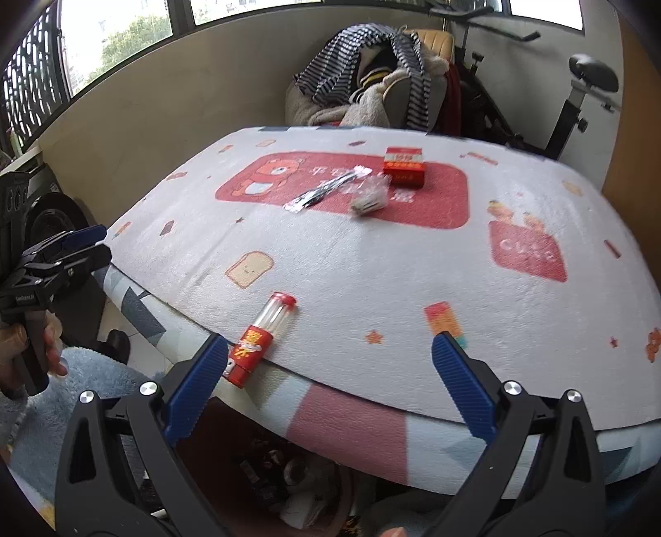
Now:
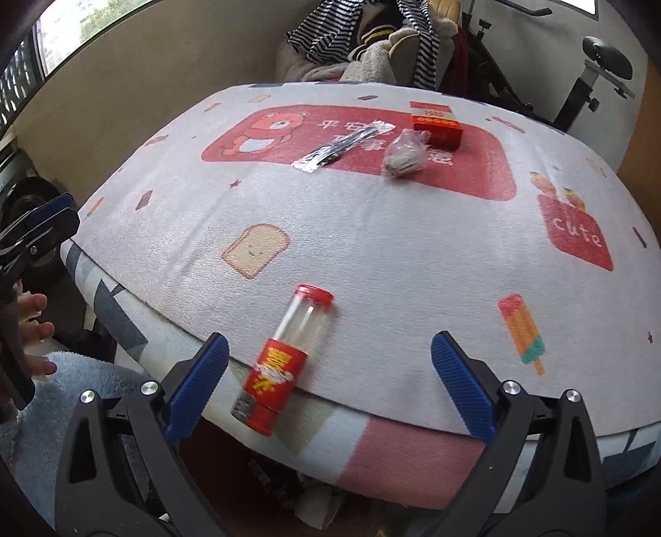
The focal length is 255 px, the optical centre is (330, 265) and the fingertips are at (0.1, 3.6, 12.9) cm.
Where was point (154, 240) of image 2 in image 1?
[175, 260]
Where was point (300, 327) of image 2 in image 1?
[271, 319]
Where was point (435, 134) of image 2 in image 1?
[401, 176]
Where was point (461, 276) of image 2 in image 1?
[398, 289]
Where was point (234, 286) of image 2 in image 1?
[232, 293]
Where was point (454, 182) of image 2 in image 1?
[410, 217]
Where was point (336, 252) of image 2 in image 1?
[305, 271]
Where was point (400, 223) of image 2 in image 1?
[356, 250]
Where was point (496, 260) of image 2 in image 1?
[433, 276]
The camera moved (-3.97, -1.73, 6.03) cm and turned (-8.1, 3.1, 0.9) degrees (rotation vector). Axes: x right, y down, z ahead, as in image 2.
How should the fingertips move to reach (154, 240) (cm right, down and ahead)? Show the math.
Same point in image 1: (175, 260)
Lens distortion: too large to triangulate
Estimated depth ≈ 19.9 cm
Right of the camera ≈ -16.8 cm
Down from the camera ≈ -2.3 cm
Offset = (right, down, depth) − fingertips = (-16.8, -2.3, 19.9) − (0.1, 3.6, 12.9) = (-16.9, -5.9, 7.0) cm
Between the fingers? no
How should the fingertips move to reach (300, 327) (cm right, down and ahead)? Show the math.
Same point in image 1: (271, 319)
Lens distortion: small
Corrected for the turn = (271, 319) rotated by (8.1, -3.1, -0.9) degrees = (258, 284)
Parallax in y = 284 − 327 = -43 px
Pixels from centre = 284 − 265 = 19 px
Depth = (focal length × move down − pixels from centre × move ahead) ÷ parallax = (255 × (-1.73) − 19 × 6.03) ÷ (-43) = (-441.15 − 114.57) ÷ (-43) = -555.72 ÷ (-43) = 12.9 cm
Right of the camera = (x − centre x) × depth ÷ focal length = (300 − 330) × 12.9 ÷ 255 = -1.5 cm
Down from the camera = (y − centre y) × depth ÷ focal length = (327 − 265) × 12.9 ÷ 255 = 3.1 cm
Offset = (right, down, depth) − fingertips = (-1.5, 3.1, 12.9) − (0.1, 3.6, 12.9) = (-1.6, -0.5, 0.0) cm
Between the fingers? yes
